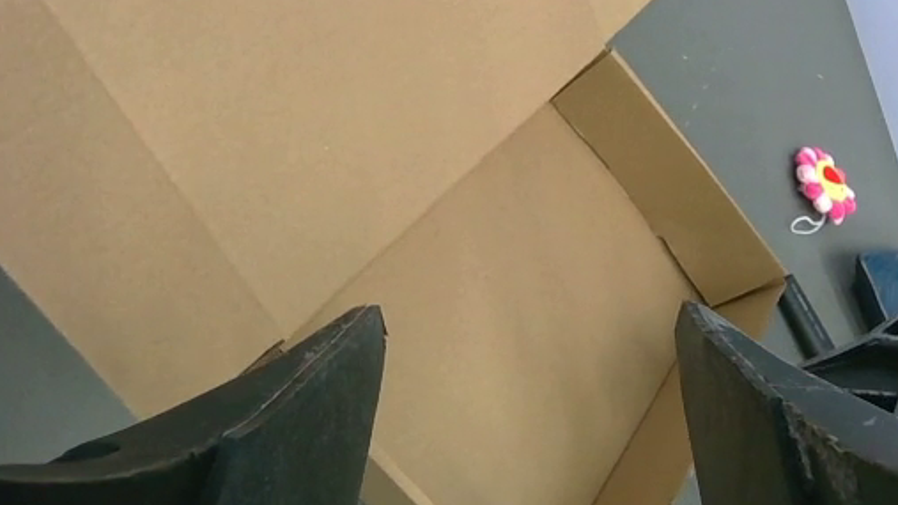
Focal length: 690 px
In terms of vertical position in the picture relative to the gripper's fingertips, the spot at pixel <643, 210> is further up.
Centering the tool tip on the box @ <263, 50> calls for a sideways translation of 9.2 centimetres left.
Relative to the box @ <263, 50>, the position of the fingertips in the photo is lower.
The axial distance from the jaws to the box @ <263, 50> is 12.0 centimetres.
